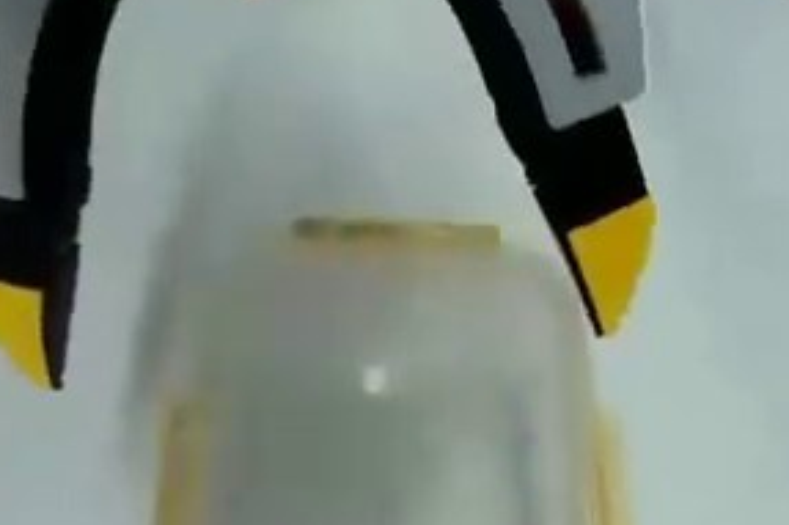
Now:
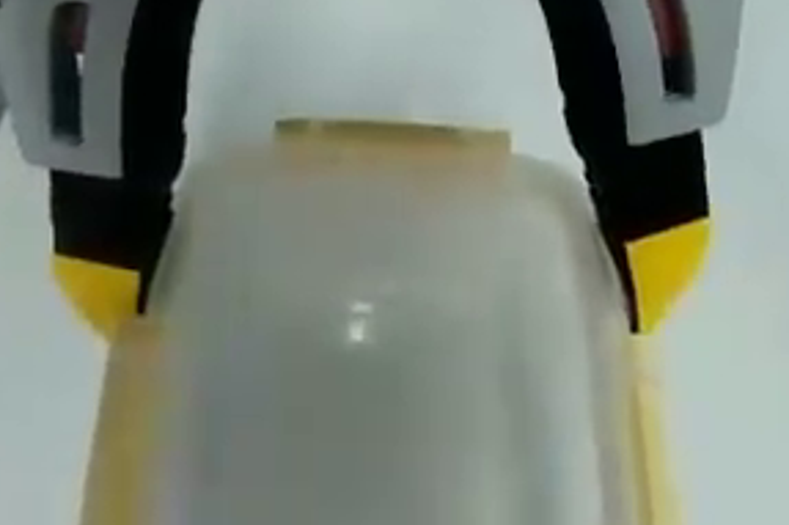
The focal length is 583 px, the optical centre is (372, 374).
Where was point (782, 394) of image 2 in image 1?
[758, 428]
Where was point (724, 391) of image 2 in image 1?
[701, 429]
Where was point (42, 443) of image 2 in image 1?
[90, 497]
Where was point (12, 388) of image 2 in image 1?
[59, 447]
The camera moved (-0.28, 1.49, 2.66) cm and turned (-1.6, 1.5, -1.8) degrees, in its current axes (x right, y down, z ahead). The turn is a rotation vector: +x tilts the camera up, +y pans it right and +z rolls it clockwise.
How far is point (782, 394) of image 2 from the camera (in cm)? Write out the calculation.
In image 1: (758, 428)
Lens distortion: too large to triangulate
Estimated depth ≈ 19.7 cm
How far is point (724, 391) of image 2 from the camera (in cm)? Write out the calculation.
In image 1: (701, 429)
Lens distortion: too large to triangulate
Estimated depth ≈ 19.6 cm
